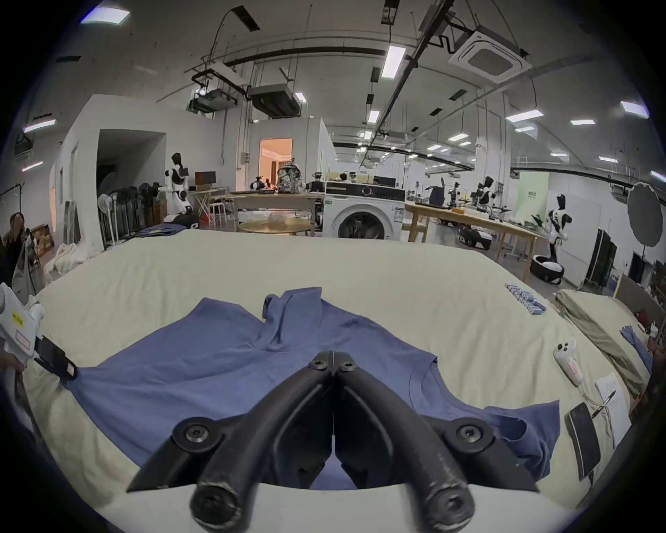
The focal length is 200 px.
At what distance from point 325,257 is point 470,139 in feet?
28.62

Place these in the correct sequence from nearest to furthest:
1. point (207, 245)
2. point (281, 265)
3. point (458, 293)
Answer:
point (458, 293), point (281, 265), point (207, 245)

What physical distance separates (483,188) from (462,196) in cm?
281.9

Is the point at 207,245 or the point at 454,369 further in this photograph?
the point at 207,245

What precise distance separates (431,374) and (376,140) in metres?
9.06

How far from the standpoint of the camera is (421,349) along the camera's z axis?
1.013 feet

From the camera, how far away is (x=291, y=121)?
5160 millimetres

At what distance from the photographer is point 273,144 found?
5689 mm

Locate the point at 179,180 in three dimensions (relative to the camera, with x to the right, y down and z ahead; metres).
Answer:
(-2.902, -1.620, 2.750)

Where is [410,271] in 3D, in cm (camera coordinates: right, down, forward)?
(26.0, 1.8, 62.4)

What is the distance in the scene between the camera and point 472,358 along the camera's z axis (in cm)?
27.3

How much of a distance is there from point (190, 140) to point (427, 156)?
27.866 feet

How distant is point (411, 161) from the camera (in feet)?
23.20

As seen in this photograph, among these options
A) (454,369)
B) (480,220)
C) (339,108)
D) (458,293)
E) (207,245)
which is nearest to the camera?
(454,369)

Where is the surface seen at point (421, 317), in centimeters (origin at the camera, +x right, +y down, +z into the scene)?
(19.5, 11.1, 39.5)

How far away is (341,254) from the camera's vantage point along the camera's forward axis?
732 millimetres

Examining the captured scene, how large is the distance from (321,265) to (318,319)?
0.28 m

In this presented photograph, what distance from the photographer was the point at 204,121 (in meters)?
3.94

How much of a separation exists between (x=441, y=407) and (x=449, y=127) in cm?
944.2

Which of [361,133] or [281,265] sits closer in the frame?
[281,265]

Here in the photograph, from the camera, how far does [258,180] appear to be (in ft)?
11.03

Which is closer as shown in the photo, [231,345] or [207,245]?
[231,345]

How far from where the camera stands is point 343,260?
2.246 ft
